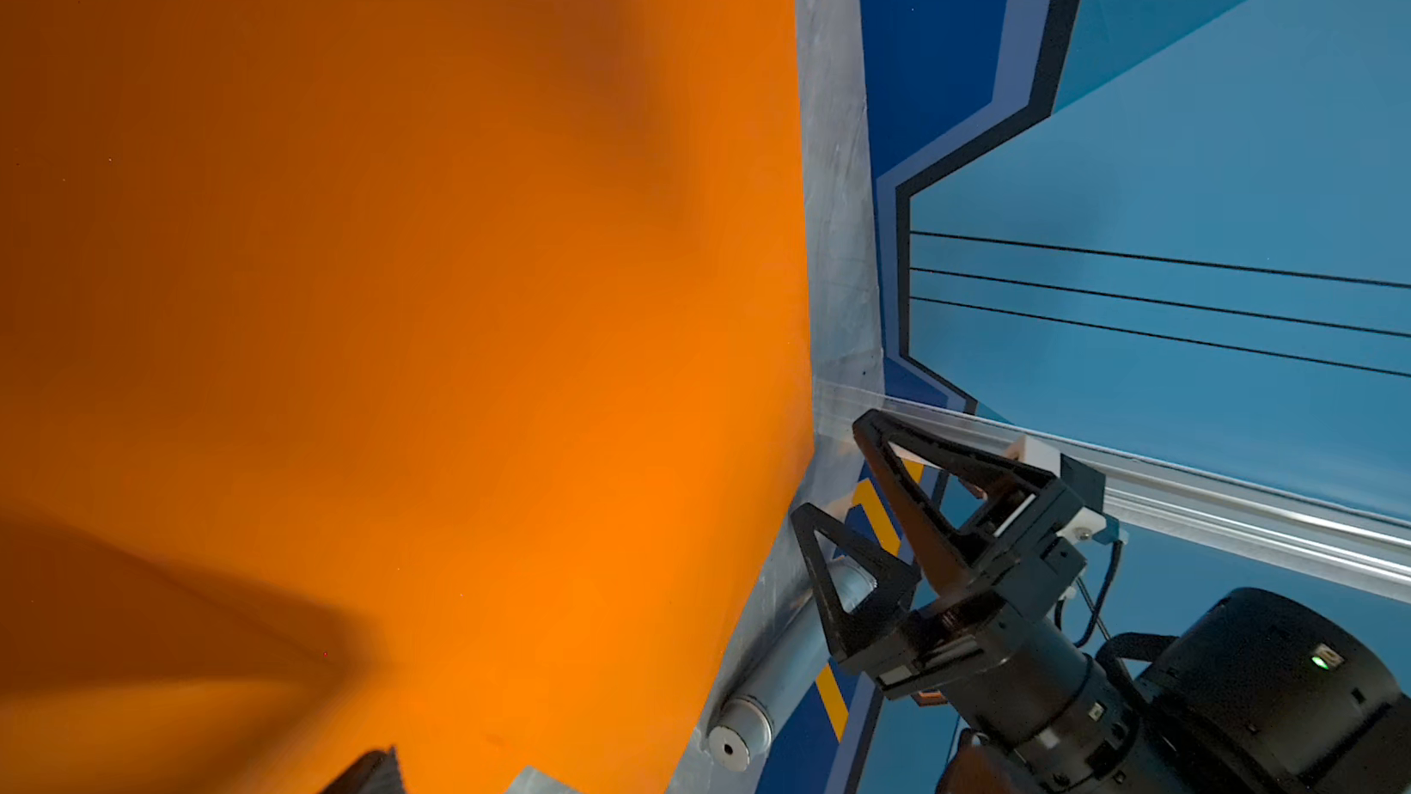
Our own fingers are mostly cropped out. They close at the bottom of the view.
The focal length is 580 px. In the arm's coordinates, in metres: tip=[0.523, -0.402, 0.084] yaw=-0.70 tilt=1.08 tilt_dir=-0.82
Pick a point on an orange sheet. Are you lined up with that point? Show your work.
Orange sheet: pixel (342, 302)
Going straight down, the gripper lands at: (434, 639)
Error right in the image ≈ 0.003 m
Error up in the image ≈ 0.065 m
Image right, in the arm's axes = (cos(yaw), sin(yaw)) = (cos(-0.70), sin(-0.70)) = (0.765, -0.644)
Image up, in the arm's axes = (-sin(yaw), cos(yaw)) = (0.644, 0.765)
Move = error right * image right + error up * image up = 0.003 * (0.765, -0.644) + 0.065 * (0.644, 0.765) = (0.044, 0.048) m
New position = tip + move = (0.523, -0.402) + (0.044, 0.048) = (0.567, -0.354) m
Distance to move = sqrt(0.044^2 + 0.048^2) = 0.065 m
Lined up (within 0.02 m)? 0.065 >= 0.02, so no
